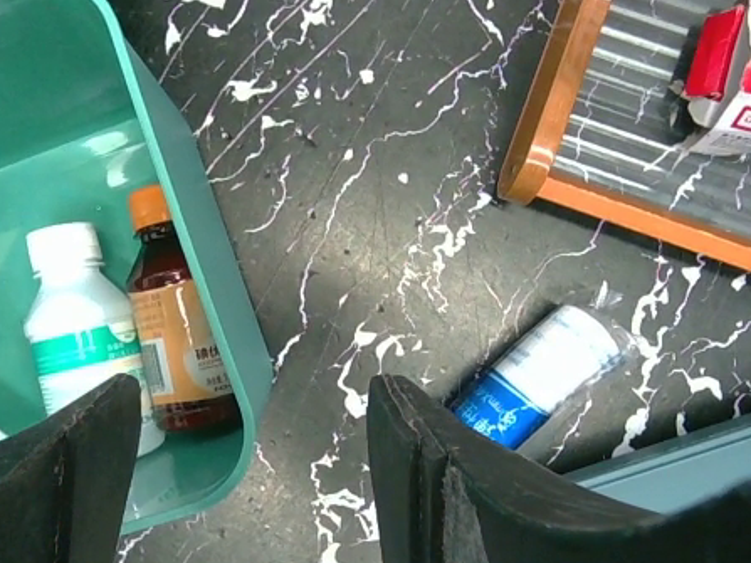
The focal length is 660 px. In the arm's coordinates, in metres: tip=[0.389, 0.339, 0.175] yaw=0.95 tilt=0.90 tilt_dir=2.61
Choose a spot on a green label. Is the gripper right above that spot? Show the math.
Green label: at (83, 348)
Going straight down, the gripper lands at: (298, 353)
Offset right in the image ≈ -0.083 m
Offset up in the image ≈ 0.004 m
Image right, in the arm's axes = (cos(yaw), sin(yaw)) = (cos(0.95), sin(0.95)) = (0.582, 0.813)
Image up, in the arm's axes = (-sin(yaw), cos(yaw)) = (-0.813, 0.582)
Move = offset right * image right + offset up * image up = -0.083 * (0.582, 0.813) + 0.004 * (-0.813, 0.582) = (-0.052, -0.065) m
Goal = tip + move = (0.389, 0.339) + (-0.052, -0.065) = (0.337, 0.274) m
Distance to move = sqrt((-0.052)^2 + (-0.065)^2) = 0.083 m
Lined up (within 0.02 m)? 0.083 >= 0.02, so no
